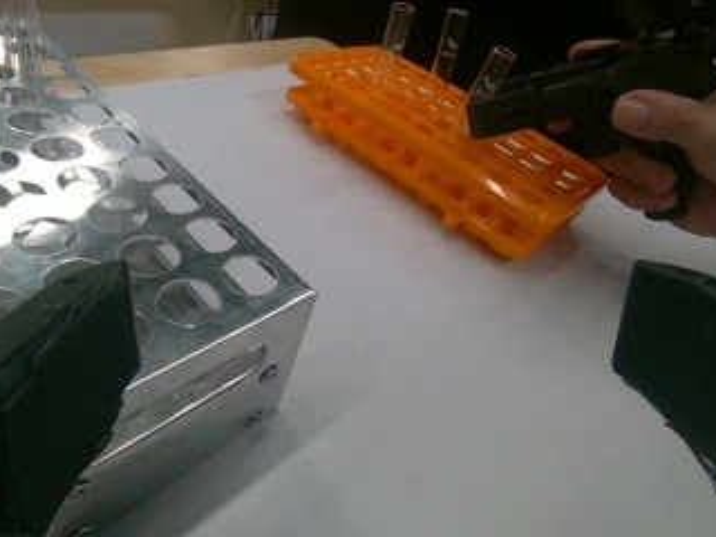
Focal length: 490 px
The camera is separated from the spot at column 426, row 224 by 35 centimetres.
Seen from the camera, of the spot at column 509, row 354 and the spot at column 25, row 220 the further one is the spot at column 509, row 354.
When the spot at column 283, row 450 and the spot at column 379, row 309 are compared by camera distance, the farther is the spot at column 379, row 309.
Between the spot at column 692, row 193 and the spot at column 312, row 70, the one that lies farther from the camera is the spot at column 312, row 70.
